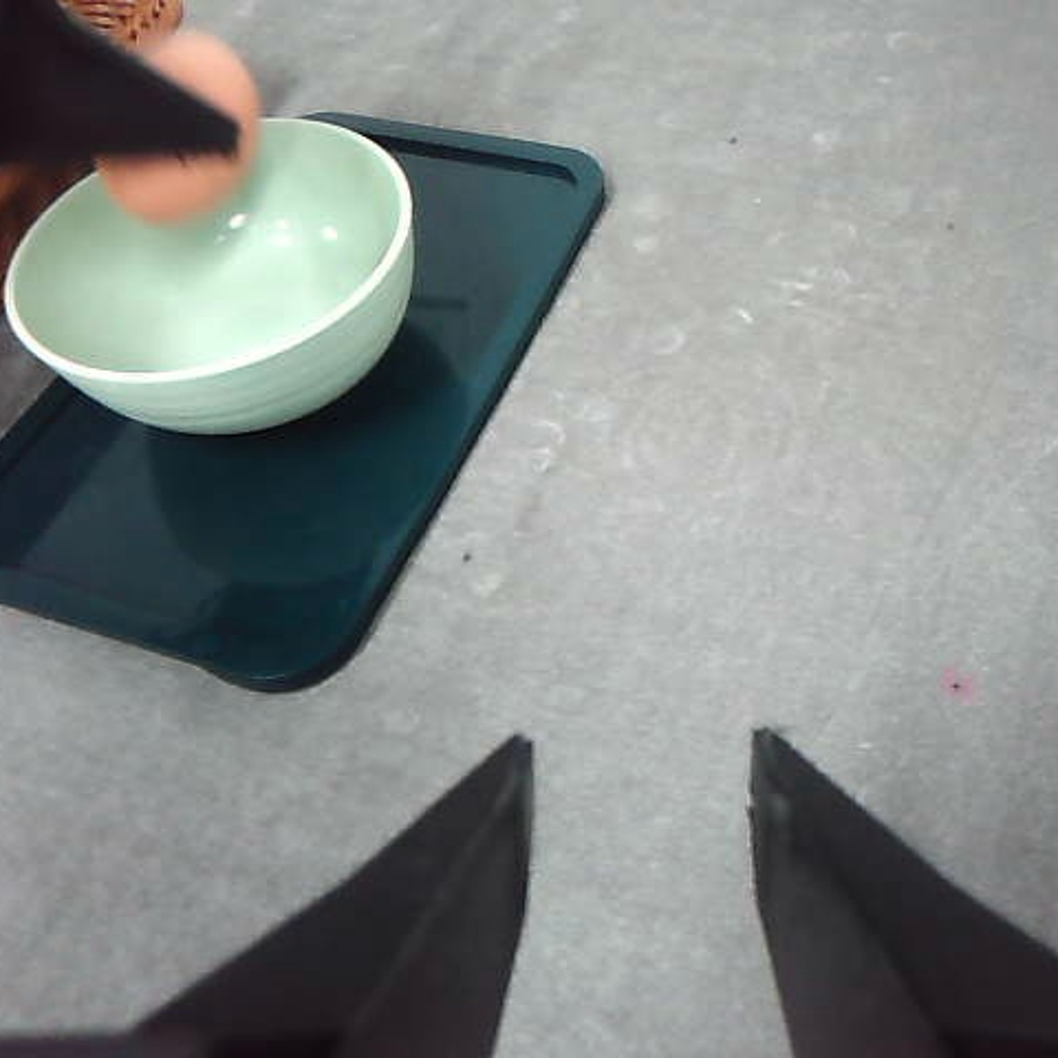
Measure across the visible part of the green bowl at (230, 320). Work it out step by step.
True size ≈ 12.1 cm
Edge pixels: (31, 349), (411, 227)
Size in pixels = √((411 - 31)² + (349 - 227)²) = 399 px
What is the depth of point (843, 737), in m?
0.284
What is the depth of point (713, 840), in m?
0.270
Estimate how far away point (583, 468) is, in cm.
34.6
